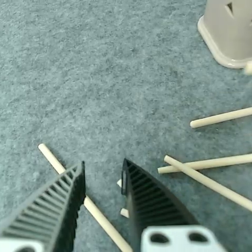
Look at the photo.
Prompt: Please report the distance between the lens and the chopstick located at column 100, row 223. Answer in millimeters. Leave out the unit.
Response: 143

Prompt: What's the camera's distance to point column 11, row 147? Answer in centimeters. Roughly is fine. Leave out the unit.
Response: 17

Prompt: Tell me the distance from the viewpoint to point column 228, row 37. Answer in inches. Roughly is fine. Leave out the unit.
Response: 7

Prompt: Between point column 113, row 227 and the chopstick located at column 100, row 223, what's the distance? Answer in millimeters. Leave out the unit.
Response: 8

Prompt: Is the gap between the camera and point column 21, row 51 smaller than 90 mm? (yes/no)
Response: no

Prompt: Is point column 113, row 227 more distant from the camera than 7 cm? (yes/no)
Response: yes

